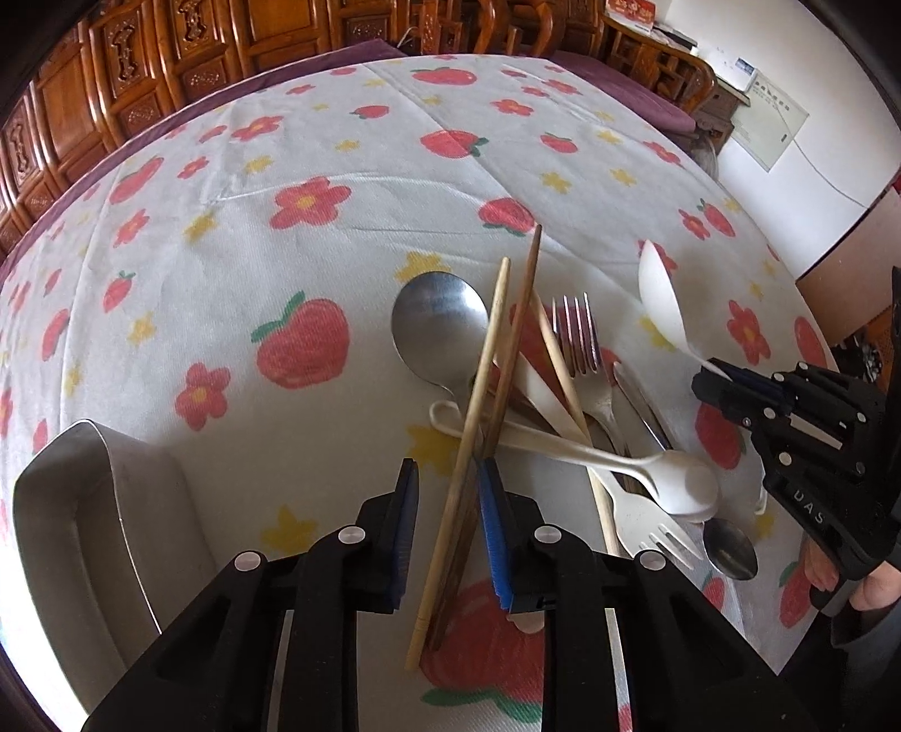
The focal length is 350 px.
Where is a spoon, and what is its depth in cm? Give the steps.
Position in the image: (439, 318)
Endpoints: (424, 380), (451, 274)
Apparent span = sqrt((451 - 424)^2 + (380 - 274)^2) = 109 px
True span ≈ 5.0 cm
Depth = focal length * true span / apparent span = 350 * 5.0 / 109 = 16.1 cm
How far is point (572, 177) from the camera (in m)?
0.225
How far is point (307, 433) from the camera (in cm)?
14.0
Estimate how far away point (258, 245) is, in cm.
17.5
